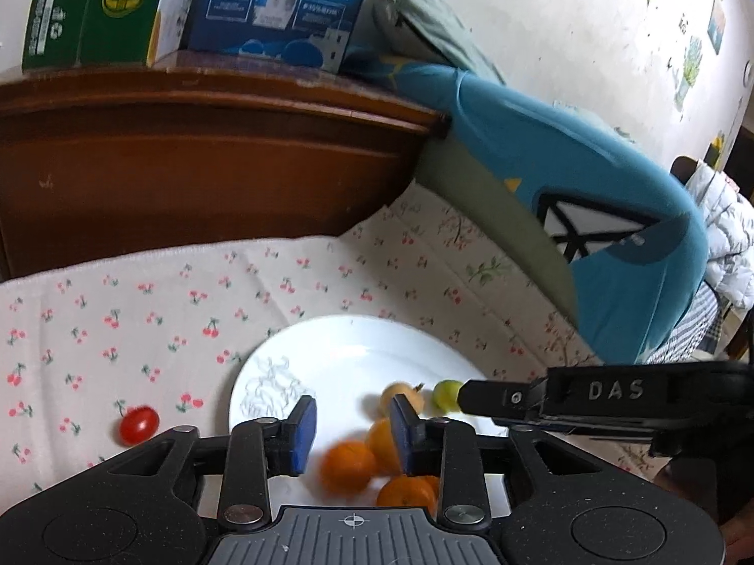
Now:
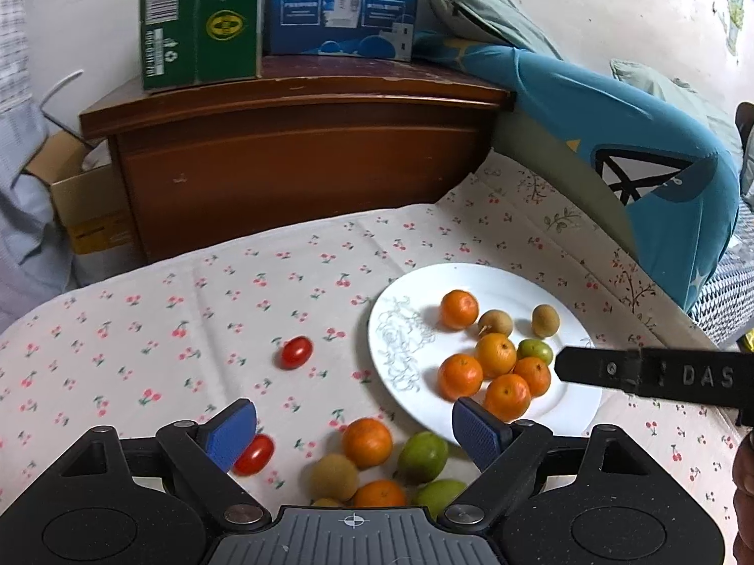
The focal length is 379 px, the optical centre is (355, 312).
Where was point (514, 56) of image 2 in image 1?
[456, 78]
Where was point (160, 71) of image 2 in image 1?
[41, 48]
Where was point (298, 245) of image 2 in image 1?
[166, 276]
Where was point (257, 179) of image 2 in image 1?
[131, 190]
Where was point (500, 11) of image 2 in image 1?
[449, 28]
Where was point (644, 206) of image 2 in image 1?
[594, 264]
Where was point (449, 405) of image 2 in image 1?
hidden
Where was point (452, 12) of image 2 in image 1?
[395, 23]
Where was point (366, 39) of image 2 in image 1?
[294, 42]
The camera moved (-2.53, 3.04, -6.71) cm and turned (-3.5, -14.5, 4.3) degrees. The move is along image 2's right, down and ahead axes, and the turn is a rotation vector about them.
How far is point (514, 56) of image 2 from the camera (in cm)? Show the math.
In image 1: (456, 78)
Lens distortion: too large to triangulate
Depth ≈ 37.1 cm
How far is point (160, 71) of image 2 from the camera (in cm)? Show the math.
In image 1: (41, 48)
Lens distortion: too large to triangulate
Depth ≈ 26.6 cm
